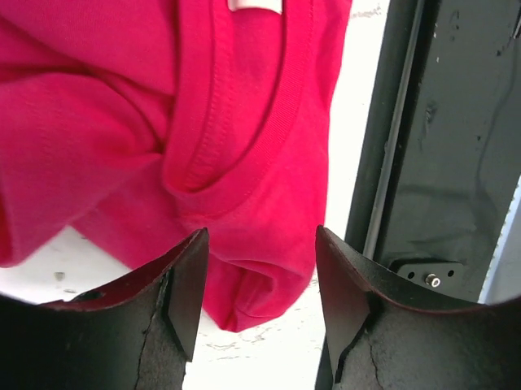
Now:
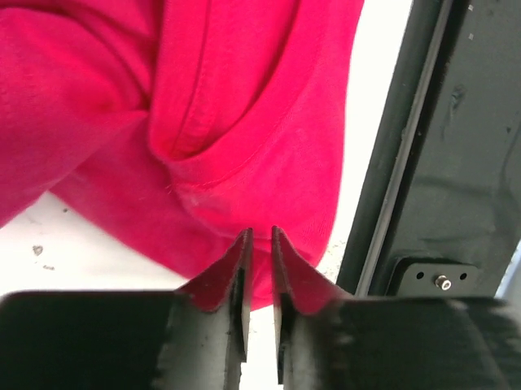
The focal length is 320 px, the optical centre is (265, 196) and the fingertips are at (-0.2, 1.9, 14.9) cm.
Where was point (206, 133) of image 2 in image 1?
[211, 171]
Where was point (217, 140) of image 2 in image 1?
[221, 177]
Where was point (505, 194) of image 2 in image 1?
[481, 196]
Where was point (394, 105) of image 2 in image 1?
[375, 121]
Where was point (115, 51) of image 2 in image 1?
[134, 105]
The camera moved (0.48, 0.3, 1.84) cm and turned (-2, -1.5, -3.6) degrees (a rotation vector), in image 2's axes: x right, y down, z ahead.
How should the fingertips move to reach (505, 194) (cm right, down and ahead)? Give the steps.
Same point in image 1: (481, 196)
Lens distortion: small
Corrected for the turn = (481, 196) rotated by (2, 1.5, 3.6) degrees = (493, 199)
Disparity in x = 493 - 505 = -12 px
Pixels from centre = 493 - 265 = 228 px
Depth = (focal length * move right - pixels from centre * move ahead) / disparity = (320 * 0.48 - 228 * 1.84) / (-12) = (153.6 - 419.52) / (-12) = -265.92 / (-12) = 22.2 cm
Right of the camera ~ 16.9 cm
Down from the camera ~ -0.1 cm
From the fingertips = (right, down, depth) - fingertips = (16.9, -0.1, 22.2) - (-0.2, 1.9, 14.9) = (17.1, -2.0, 7.3) cm
Between the fingers? no
